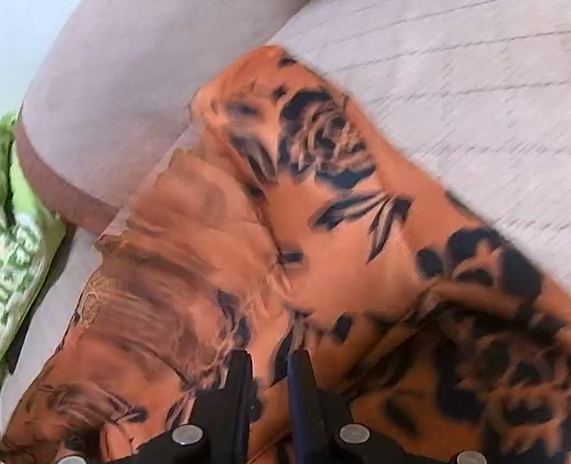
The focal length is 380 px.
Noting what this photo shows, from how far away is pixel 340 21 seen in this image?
10.39 inches

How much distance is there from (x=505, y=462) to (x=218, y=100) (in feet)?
0.696

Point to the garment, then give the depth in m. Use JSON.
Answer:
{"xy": [381, 271], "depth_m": 0.135}

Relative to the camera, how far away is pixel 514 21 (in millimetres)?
150

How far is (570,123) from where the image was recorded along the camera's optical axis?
0.115m

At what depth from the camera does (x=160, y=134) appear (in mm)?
407

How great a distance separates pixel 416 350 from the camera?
5.15 inches

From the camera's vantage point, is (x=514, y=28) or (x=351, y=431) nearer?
(x=351, y=431)

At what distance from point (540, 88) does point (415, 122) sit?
0.066 metres

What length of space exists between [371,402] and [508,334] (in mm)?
58

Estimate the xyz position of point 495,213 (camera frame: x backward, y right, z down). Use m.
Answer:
(-0.129, 0.080, -0.008)

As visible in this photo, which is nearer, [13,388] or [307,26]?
[307,26]

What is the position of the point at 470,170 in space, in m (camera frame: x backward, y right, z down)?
(-0.143, 0.077, -0.026)

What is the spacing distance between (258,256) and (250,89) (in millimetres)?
92

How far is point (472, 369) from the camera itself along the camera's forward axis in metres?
0.109

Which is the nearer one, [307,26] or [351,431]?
[351,431]

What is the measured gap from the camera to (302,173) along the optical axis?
170 millimetres

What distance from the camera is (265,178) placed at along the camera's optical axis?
182mm
